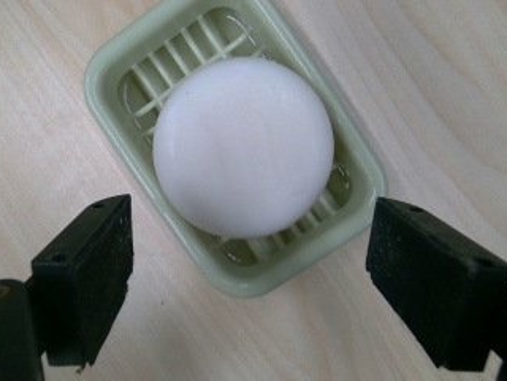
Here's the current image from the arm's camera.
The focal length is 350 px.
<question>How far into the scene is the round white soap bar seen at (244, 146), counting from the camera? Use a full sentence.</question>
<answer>From the lens, the round white soap bar seen at (244, 146) is about 11.8 centimeters away.</answer>
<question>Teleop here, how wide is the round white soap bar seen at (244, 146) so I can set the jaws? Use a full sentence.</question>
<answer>The true width of the round white soap bar seen at (244, 146) is 6.4 centimeters.</answer>
